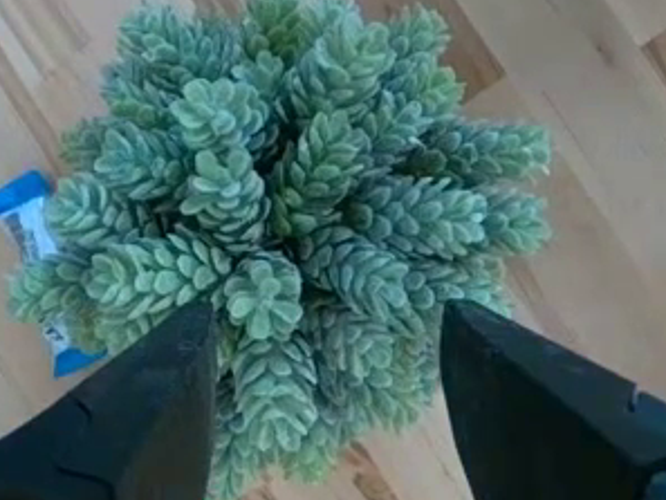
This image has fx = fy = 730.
Of the spot at pixel 41,467 and the spot at pixel 409,290, which lies nearer to the camera? spot at pixel 41,467
Report the depth value at the spot at pixel 357,476. Give it in metres. Number only. 0.320
Is the spot at pixel 640,404 nearer to the camera than the spot at pixel 460,28, or the other way round? spot at pixel 640,404
What is the depth value of the spot at pixel 341,283 in metres? Number only. 0.183
Can you tell how far the spot at pixel 579,54 is from the camera in metres? Number only. 0.281
Quick check: how far is the spot at pixel 640,404 from the spot at pixel 460,28 in metres? Number only. 0.234
